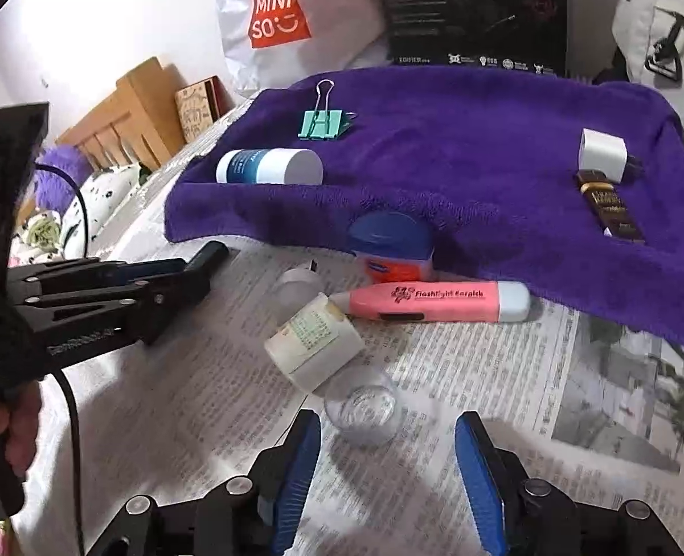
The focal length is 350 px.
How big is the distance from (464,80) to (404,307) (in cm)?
23.7

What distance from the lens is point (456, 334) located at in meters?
0.141

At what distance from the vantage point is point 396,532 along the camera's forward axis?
9.4cm

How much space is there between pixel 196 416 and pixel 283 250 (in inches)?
4.19

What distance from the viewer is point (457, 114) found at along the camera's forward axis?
0.261 metres

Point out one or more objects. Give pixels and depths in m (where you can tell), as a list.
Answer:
- blue-lidded jar [392, 245]: 0.141 m
- small white bottle [315, 347]: 0.129 m
- pink highlighter [437, 302]: 0.141 m
- clear cap [363, 416]
- wooden headboard [135, 108]: 0.721 m

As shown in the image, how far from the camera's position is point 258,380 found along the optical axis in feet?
0.502

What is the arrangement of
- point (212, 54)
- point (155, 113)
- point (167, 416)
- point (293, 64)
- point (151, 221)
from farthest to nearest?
point (155, 113)
point (212, 54)
point (293, 64)
point (151, 221)
point (167, 416)

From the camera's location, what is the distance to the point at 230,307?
191 millimetres

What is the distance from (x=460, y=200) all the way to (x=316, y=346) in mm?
83

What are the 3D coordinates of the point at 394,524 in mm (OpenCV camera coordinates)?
(16, 83, 97)

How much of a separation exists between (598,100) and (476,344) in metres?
0.241

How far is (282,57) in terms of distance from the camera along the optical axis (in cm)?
37.1

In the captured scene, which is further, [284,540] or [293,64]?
[293,64]

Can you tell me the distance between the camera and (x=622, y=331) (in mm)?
116

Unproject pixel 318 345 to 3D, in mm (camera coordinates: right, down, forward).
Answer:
(-9, 25, 130)

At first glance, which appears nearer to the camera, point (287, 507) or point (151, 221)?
point (287, 507)

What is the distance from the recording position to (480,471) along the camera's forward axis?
7.5 cm
